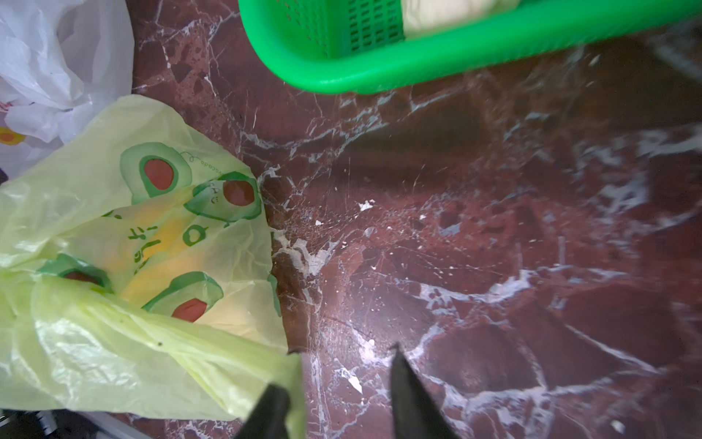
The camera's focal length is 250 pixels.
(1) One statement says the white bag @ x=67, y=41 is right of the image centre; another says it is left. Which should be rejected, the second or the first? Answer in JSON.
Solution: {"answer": "the first"}
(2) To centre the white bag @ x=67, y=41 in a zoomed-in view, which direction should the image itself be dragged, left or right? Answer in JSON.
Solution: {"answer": "right"}
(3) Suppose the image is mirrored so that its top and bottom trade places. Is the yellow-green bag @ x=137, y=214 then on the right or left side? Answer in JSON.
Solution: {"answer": "left"}
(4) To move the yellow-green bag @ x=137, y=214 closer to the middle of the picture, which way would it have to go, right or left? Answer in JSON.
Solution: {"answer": "right"}
